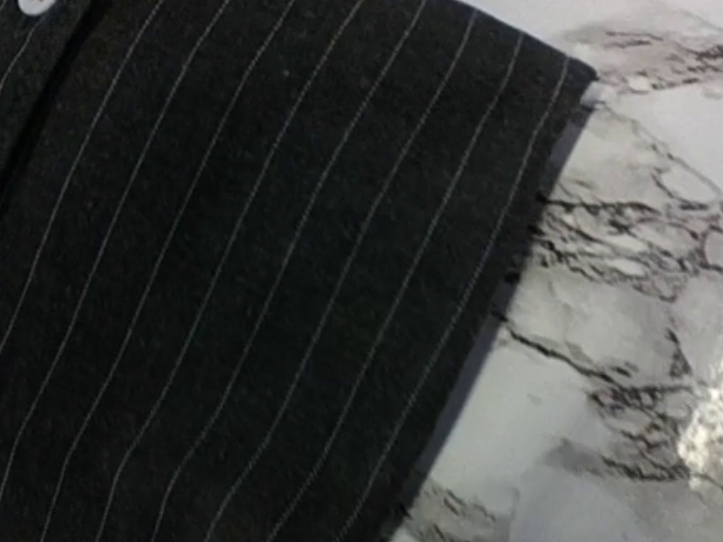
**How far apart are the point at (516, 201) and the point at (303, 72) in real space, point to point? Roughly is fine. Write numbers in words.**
Five centimetres

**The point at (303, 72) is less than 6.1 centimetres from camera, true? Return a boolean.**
False

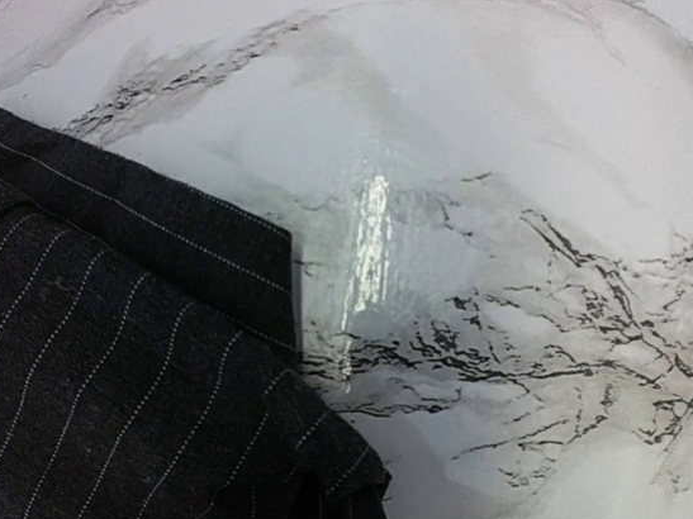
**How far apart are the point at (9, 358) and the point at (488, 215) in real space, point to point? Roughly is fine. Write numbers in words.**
Twelve centimetres

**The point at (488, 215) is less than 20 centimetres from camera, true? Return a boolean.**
True

